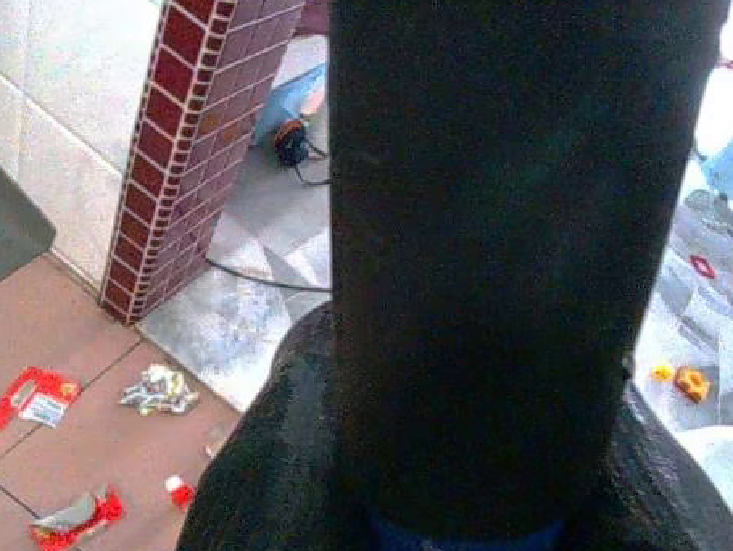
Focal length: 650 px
How far away from the viewer does pixel (227, 372) sit? In cm, please. Tell me briefly.
102.6 cm or so.
Of the two, pixel (682, 459) and pixel (131, 501), which one is farther back? Tell me briefly.
That would be pixel (131, 501).
Find the distance between pixel (0, 427) and the camera. In cm, please. Tell me briefly.
Approximately 85.1 cm.
How far back from the lens is pixel (31, 144)? In cm, please. Tell me briefly.
It's 90.9 cm away.
Report the depth value at pixel (24, 97). In cm, please. Tell me briefly.
Looks like 86.2 cm.
Tell me the distance between the camera and pixel (86, 208). In cm, please. Tell me briefly.
92.1 cm, roughly.
